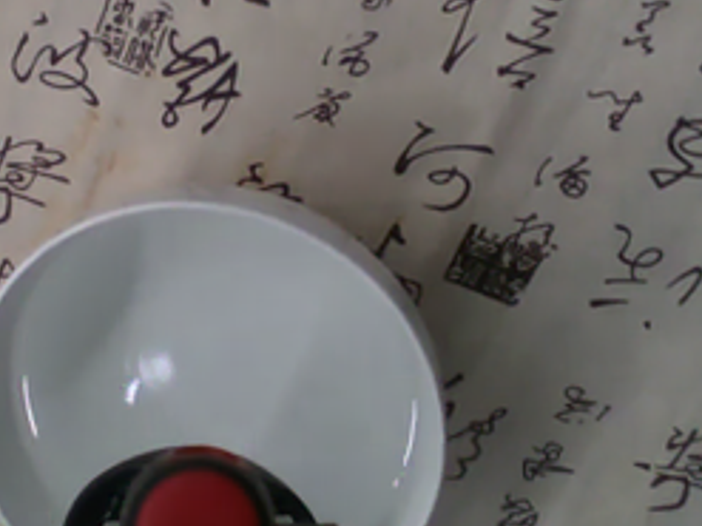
Input: Estimate the distance from the camera to the bowl at pixel (x=211, y=362).
1: 53.5 cm 2: 93.7 cm 3: 163.9 cm
Output: 1
Input: Say the depth of pixel (x=379, y=359).
1: 27.4 cm 2: 14.8 cm 3: 50.7 cm
Output: 3
Input: Can you tell how far pixel (x=413, y=314) is from the camera?
1: 46.9 cm 2: 25.0 cm
Output: 1
Input: In this picture, how far from the camera is pixel (x=430, y=143)?
1: 23.6 cm 2: 51.2 cm
Output: 2
Input: Depth estimate for pixel (x=555, y=385), please.
1: 128.6 cm 2: 83.8 cm 3: 54.6 cm
Output: 3
Input: What's the distance between pixel (x=197, y=214) and the bowl at pixel (x=211, y=362)?
1: 7.0 cm 2: 12.9 cm
Output: 1
Input: How far into the scene is pixel (x=197, y=214), counting from the camera?
1: 50.1 cm 2: 454.5 cm 3: 217.9 cm 4: 104.5 cm
Output: 1
